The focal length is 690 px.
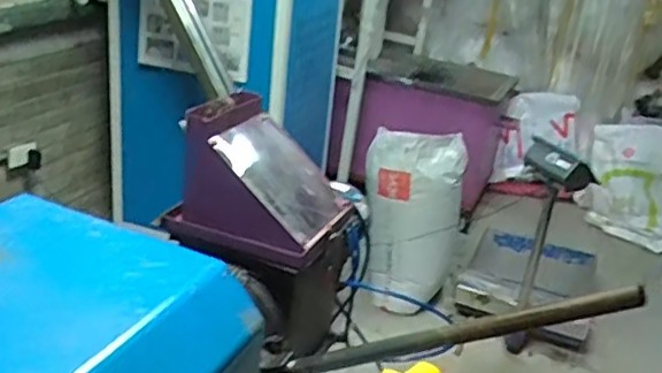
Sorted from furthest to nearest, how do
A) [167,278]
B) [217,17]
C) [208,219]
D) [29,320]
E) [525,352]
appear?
[525,352] > [217,17] > [208,219] > [167,278] > [29,320]

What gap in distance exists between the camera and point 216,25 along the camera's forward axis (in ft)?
7.80

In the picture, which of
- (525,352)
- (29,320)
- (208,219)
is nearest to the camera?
(29,320)

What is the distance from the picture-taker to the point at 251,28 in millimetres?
2322

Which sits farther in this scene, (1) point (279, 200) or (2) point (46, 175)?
(2) point (46, 175)

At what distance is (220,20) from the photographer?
7.706 feet

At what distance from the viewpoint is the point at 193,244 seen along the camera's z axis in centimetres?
120.9

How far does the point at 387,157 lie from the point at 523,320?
1.57 m

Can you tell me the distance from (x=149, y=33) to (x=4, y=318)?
6.418 ft

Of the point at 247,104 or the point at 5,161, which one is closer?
the point at 247,104

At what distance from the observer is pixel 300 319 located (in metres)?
1.32

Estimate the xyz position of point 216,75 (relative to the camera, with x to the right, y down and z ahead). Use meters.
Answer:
(-0.364, -0.353, 2.206)

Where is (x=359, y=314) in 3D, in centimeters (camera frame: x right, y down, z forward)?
(10.8, 49.3, 266.1)

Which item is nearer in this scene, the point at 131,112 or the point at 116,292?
the point at 116,292

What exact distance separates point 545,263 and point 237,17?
60.85 inches

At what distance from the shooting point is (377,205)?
8.151 ft

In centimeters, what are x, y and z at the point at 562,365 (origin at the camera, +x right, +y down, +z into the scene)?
(84.0, 64.8, 251.1)

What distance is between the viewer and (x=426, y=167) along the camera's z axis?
2.50m

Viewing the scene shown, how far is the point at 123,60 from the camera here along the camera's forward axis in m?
2.56

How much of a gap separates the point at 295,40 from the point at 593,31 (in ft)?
3.48

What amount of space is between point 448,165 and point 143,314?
1.95 m

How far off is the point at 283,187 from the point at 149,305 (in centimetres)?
55.2

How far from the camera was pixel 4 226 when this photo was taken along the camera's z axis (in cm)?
80.3
